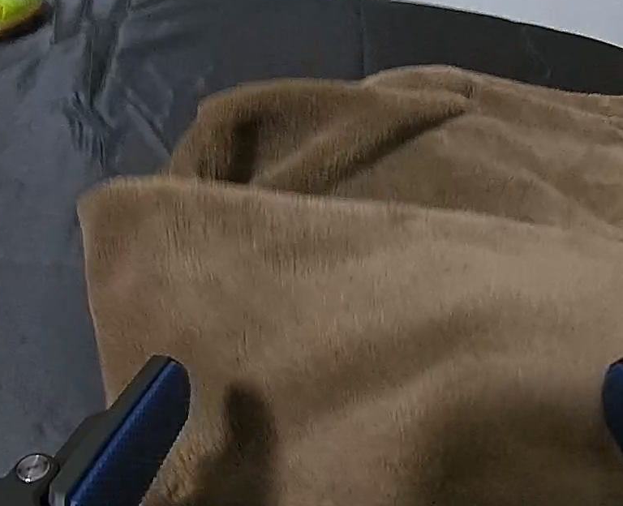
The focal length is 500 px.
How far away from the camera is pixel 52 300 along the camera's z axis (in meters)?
0.184

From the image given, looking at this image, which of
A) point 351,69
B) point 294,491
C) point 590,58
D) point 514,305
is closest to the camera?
point 294,491

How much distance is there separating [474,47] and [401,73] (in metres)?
0.144

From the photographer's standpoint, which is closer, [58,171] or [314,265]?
[314,265]

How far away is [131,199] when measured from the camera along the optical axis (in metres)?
0.172

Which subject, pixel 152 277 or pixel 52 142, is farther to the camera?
pixel 52 142

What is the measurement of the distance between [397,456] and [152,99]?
234 mm

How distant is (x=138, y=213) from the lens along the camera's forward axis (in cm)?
16.9

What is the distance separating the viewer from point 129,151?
24.1 cm

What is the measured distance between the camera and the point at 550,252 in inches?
6.33

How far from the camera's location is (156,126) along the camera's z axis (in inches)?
10.04

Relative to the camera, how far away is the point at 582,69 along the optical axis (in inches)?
14.19

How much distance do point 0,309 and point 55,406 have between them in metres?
0.052

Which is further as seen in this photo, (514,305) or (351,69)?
(351,69)

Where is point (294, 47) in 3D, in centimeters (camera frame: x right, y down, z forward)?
(-1.5, -13.8, 31.8)

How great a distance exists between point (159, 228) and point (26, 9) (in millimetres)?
276

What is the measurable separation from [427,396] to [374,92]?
0.152 m

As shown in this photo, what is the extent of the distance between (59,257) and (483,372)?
17.4 centimetres

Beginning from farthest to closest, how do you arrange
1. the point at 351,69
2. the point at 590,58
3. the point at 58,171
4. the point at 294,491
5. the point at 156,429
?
the point at 590,58 → the point at 351,69 → the point at 58,171 → the point at 294,491 → the point at 156,429

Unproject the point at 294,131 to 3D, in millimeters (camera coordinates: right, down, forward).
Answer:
(-8, -52, 212)

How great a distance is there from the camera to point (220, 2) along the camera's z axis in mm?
348

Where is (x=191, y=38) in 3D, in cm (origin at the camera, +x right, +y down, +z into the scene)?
(-8.7, -14.3, 31.2)

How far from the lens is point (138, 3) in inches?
13.25
